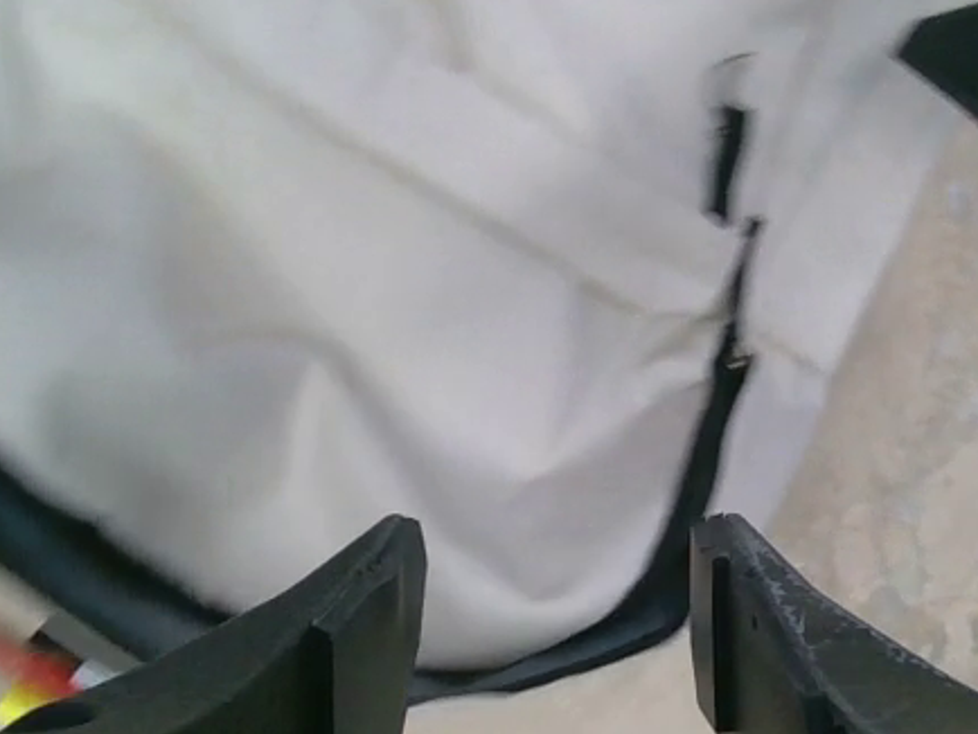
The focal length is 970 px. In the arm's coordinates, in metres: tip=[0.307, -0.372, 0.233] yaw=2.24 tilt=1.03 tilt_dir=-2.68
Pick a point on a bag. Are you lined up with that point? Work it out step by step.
Bag: at (336, 197)
Going straight down, the gripper lands at: (399, 538)
Offset right in the picture ≈ -0.031 m
Offset up in the picture ≈ 0.102 m
Picture right, in the arm's axes = (cos(yaw), sin(yaw)) = (cos(2.24), sin(2.24)) = (-0.620, 0.784)
Picture up, in the arm's axes = (-sin(yaw), cos(yaw)) = (-0.784, -0.620)
Move = offset right × picture right + offset up × picture up = -0.031 × (-0.620, 0.784) + 0.102 × (-0.784, -0.620) = (-0.061, -0.088) m
Target = tip + move = (0.307, -0.372) + (-0.061, -0.088) = (0.246, -0.460) m
Length of the move = √((-0.061)² + (-0.088)²) = 0.107 m
Lined up (within 0.02 m)? 0.107 ≥ 0.02, so no
